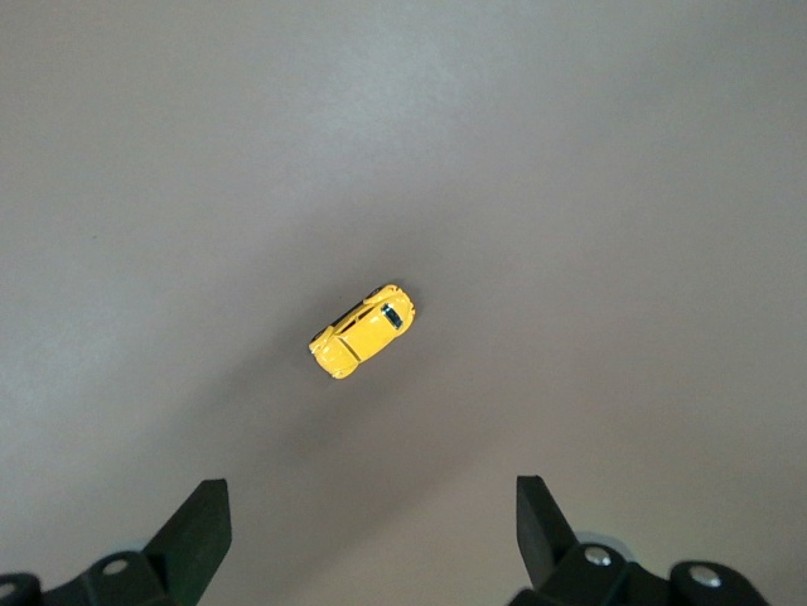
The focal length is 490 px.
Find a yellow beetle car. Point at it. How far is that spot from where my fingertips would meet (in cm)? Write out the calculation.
Where the fingertips would meet: at (374, 482), depth: about 16.4 cm
Yellow beetle car: at (382, 316), depth: about 45.4 cm
Ahead = object depth - fingertip depth = 45.4 - 16.4 = 29.0 cm
Right of the fingertips: about -1.1 cm
Down from the fingertips: about -4.9 cm
Distance = sqrt(ahead^2 + right^2 + down^2) = sqrt(29.0^2 + (-1.1)^2 + (-4.9)^2) = 29.4 cm
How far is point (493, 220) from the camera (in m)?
0.468
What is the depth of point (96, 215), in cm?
43.1
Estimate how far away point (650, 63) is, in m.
0.442
